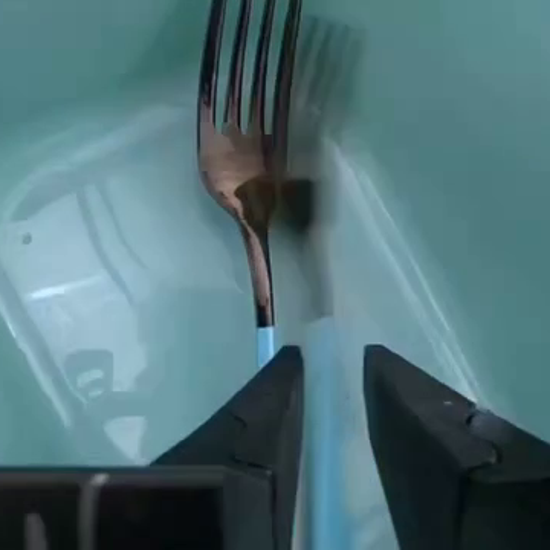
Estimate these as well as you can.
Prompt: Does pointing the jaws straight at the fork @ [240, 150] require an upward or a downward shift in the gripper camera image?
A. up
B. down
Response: A

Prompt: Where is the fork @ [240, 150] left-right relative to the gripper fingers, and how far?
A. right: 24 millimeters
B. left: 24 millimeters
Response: B

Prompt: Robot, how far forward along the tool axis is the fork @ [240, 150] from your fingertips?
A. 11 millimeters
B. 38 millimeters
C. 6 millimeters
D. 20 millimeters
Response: B

